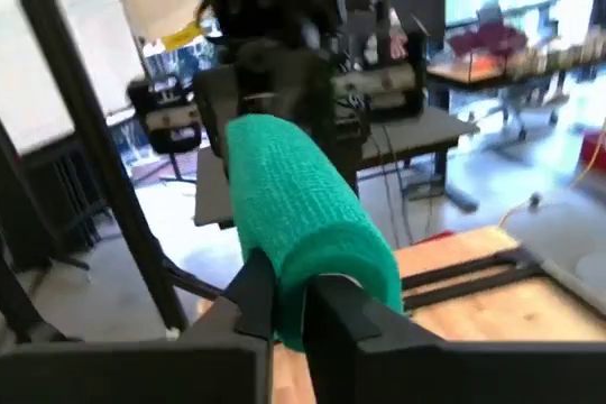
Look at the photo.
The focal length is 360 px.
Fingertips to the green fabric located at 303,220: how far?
roughly 22 mm
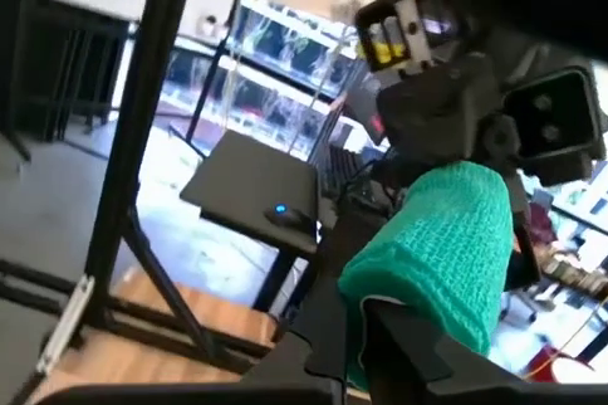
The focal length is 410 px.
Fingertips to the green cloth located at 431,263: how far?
roughly 24 mm
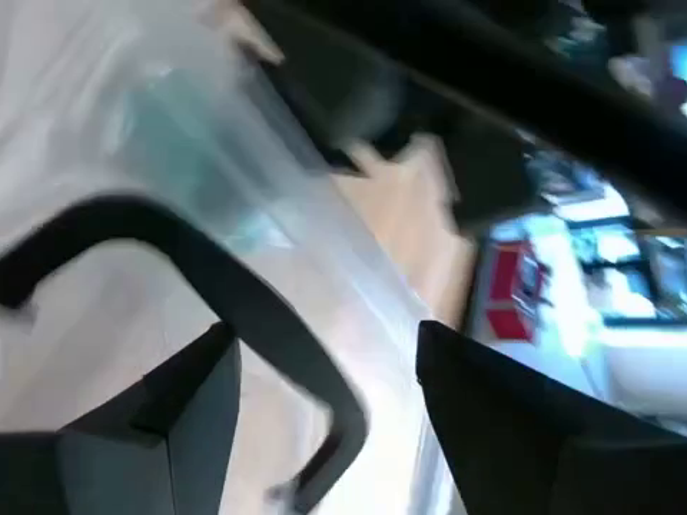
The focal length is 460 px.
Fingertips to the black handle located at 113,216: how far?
roughly 213 mm
